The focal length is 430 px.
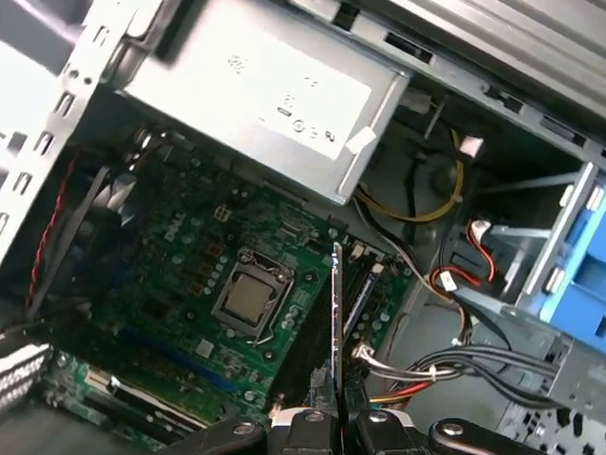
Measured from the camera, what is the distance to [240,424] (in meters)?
0.102

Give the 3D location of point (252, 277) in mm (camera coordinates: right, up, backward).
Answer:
(-43, -42, -363)

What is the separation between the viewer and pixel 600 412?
225 mm

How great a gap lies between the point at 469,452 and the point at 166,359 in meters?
0.308

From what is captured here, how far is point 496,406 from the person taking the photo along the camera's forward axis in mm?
395

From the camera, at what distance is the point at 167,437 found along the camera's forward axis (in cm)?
36.4

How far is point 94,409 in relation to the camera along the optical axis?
0.365 metres

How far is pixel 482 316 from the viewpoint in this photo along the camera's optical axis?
0.306m

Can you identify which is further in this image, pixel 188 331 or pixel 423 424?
pixel 423 424

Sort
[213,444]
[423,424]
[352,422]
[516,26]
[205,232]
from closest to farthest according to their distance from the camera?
1. [213,444]
2. [352,422]
3. [516,26]
4. [205,232]
5. [423,424]

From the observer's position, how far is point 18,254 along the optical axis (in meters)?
0.219

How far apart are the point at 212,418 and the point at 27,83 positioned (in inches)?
12.55

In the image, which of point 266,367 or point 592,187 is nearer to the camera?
point 592,187

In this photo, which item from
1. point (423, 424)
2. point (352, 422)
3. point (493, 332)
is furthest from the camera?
point (423, 424)

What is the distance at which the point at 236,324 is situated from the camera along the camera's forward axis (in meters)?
0.363

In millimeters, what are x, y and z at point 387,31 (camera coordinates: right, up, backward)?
(43, 100, -215)

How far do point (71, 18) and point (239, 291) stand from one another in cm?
27.6

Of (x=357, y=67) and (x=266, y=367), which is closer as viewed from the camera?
(x=357, y=67)

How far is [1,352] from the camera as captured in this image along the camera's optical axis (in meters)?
0.279

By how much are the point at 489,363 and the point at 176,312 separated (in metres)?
0.259

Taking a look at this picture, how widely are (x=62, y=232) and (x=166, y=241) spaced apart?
144mm

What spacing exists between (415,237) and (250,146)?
0.681ft

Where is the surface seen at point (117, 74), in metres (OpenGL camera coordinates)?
(-0.097, 0.080, -0.222)
